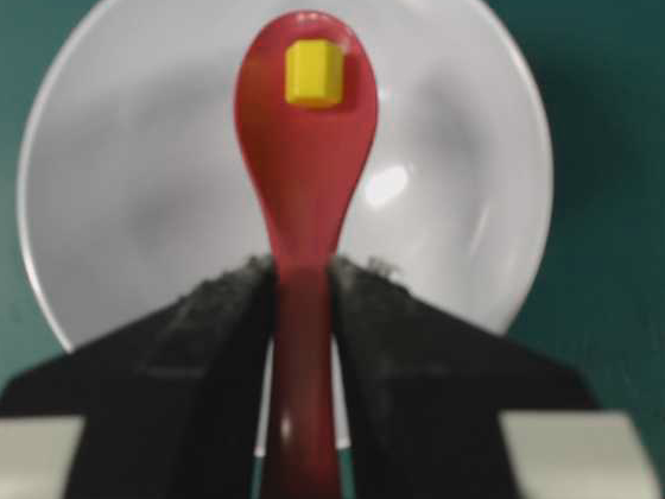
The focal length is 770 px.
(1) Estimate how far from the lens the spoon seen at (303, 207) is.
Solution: 16.6 cm.
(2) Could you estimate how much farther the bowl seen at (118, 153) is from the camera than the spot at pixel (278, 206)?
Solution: 8.2 cm.
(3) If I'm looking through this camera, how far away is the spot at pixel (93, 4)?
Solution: 29.8 cm.
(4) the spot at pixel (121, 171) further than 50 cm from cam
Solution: Nope.
